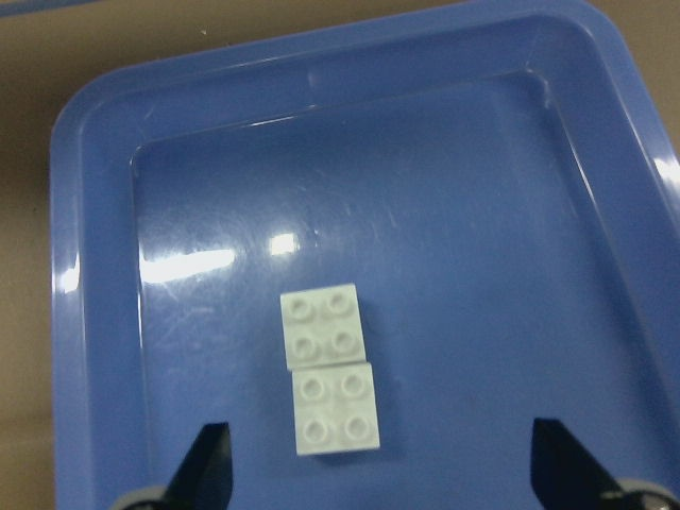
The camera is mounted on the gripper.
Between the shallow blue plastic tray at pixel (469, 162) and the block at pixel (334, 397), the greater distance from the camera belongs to the shallow blue plastic tray.
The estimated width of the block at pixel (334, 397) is 31 mm.
